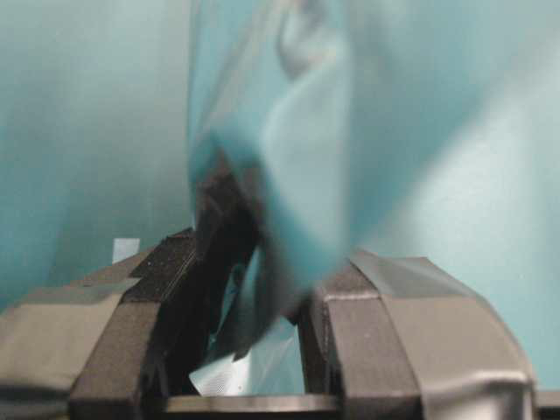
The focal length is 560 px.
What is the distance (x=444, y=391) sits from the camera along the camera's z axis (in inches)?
2.36

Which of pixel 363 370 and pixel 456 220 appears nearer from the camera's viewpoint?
pixel 363 370

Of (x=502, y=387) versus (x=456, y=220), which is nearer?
(x=502, y=387)

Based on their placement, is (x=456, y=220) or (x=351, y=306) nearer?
(x=351, y=306)

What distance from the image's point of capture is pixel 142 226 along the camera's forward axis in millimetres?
148

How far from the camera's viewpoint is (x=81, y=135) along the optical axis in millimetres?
140

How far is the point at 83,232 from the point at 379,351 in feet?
0.317

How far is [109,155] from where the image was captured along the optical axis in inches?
5.55

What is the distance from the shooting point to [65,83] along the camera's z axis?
0.140 meters

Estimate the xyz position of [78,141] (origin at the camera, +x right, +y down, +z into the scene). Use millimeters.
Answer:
(-48, -16, 140)

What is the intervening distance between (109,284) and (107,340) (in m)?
0.017

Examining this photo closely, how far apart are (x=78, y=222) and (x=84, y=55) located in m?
0.042

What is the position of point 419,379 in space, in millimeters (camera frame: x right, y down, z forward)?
(17, 19, 62)

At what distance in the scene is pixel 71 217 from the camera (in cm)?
14.0

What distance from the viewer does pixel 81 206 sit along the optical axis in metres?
0.140

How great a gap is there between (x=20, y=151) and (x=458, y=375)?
0.388 ft

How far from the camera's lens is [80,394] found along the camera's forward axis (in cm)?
6.2

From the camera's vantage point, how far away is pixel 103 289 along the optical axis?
84 millimetres

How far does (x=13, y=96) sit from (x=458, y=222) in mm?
119

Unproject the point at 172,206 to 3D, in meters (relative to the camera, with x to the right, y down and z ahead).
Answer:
(-0.025, 0.000, 0.142)

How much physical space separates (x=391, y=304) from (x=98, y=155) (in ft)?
0.303
